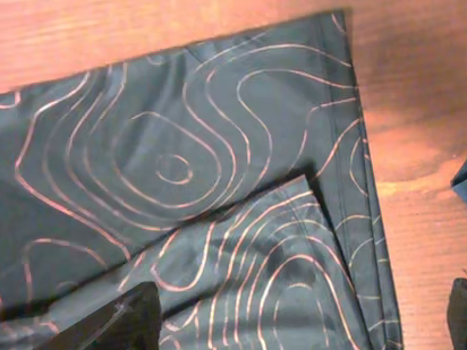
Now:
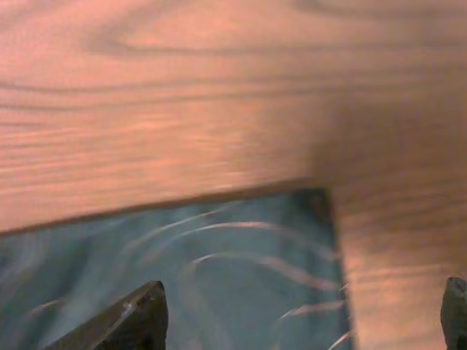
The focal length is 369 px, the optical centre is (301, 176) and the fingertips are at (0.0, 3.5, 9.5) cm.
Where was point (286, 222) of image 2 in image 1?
[310, 43]
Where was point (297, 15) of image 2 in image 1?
out of view
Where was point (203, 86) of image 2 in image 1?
out of view
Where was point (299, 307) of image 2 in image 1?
[321, 104]
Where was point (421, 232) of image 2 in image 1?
[416, 47]
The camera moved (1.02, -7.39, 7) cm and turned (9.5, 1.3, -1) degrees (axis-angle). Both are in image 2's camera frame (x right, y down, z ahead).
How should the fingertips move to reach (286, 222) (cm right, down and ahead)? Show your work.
Match in image 1: (310, 43)
Lens distortion: small
With the camera's turn undone = (310, 43) rotated by (-9.5, -1.3, 1) degrees = (303, 109)
Disparity in y = 109 − 222 = -113 px
Pixels from centre = 109 − 176 = -67 px
Depth = (focal length × move down − pixels from centre × move ahead) ÷ disparity = (369 × (-7.39) − (-67) × 7) ÷ (-113) = (-2726.91 − (-469)) ÷ (-113) = -2257.91 ÷ (-113) = 20.0 cm
Right of the camera = (x − centre x) × depth ÷ focal length = (286 − 301) × 20.0 ÷ 369 = -0.8 cm
Down from the camera = (y − centre y) × depth ÷ focal length = (222 − 176) × 20.0 ÷ 369 = 2.5 cm
From the fingertips = (right, down, depth) − fingertips = (-0.8, 2.5, 20.0) − (0.0, 3.5, 9.5) = (-0.8, -1.0, 10.5) cm
Between the fingers? no
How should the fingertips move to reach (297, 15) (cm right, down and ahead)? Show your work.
Match in image 1: out of view, so can't triangulate
Depth by eye ≈ 22.4 cm
Right of the camera = (x − centre x) × depth ÷ focal length = (297 − 301) × 22.4 ÷ 369 = -0.2 cm
Down from the camera = (y − centre y) × depth ÷ focal length = (15 − 176) × 22.4 ÷ 369 = -9.8 cm
From the fingertips = (right, down, depth) − fingertips = (-0.2, -9.8, 22.4) − (0.0, 3.5, 9.5) = (-0.2, -13.3, 12.9) cm
Between the fingers? no
